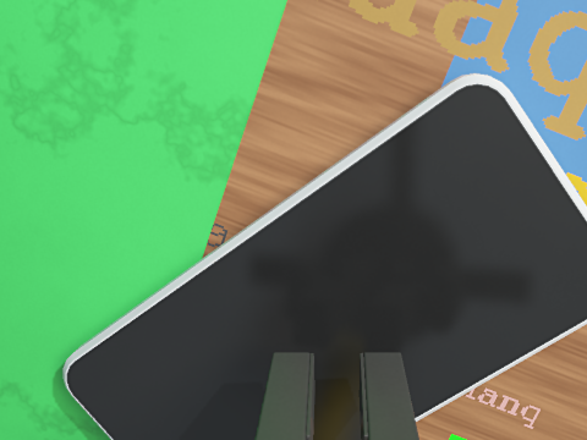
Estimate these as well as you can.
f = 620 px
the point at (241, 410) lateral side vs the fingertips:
left
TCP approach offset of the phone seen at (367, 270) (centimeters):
1.7
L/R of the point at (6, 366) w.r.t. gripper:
left
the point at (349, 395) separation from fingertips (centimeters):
1.9
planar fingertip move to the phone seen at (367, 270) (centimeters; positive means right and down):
0.8, -1.9
